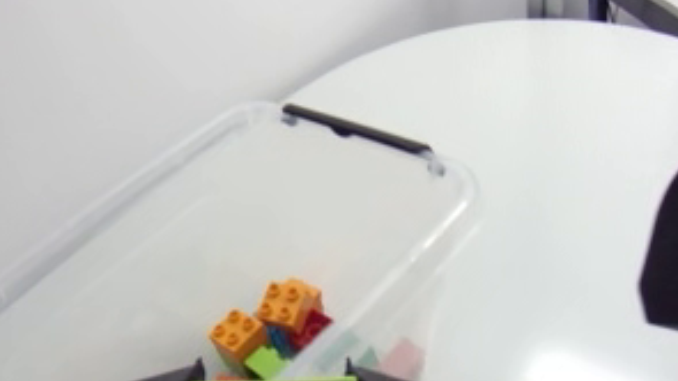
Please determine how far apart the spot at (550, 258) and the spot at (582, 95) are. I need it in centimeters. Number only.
31.0
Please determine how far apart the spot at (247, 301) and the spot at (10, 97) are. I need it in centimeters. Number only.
32.3
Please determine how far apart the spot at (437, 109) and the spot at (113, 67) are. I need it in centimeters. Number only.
39.5
